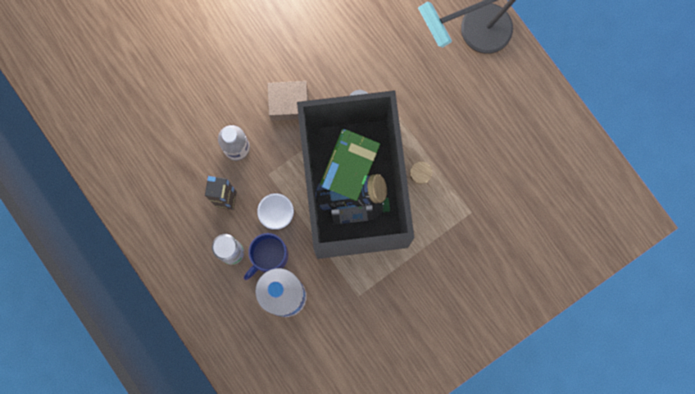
**The bottle at (280,293) and the surface at (268,197): distance?
(a) 0.55 metres
(b) 0.37 metres
(c) 0.82 metres
(d) 0.25 metres**
(b)

**depth of the bottle at (280,293)
(a) 1.85 metres
(b) 3.26 metres**
(a)

**how far is it the cylinder at (420,172) to the can at (228,249)
(a) 0.04 metres
(b) 0.21 metres
(c) 0.10 metres
(d) 0.46 metres**
(d)

**How far away does the can at (228,249) sit from the point where this was shot?
(a) 0.43 metres
(b) 0.94 metres
(c) 0.20 metres
(d) 2.04 metres**
(d)

